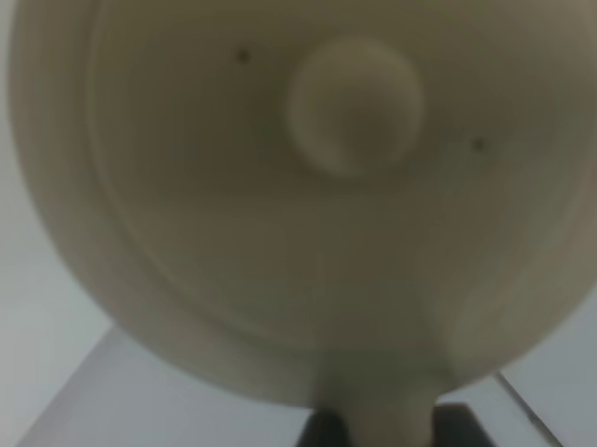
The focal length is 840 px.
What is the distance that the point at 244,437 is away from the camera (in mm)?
515

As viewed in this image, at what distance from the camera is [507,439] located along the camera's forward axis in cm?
43.1

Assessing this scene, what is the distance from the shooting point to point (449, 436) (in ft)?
0.338

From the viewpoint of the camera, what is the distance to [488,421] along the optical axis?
43.9cm

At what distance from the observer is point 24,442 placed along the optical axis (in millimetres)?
569

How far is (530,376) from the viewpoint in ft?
1.330
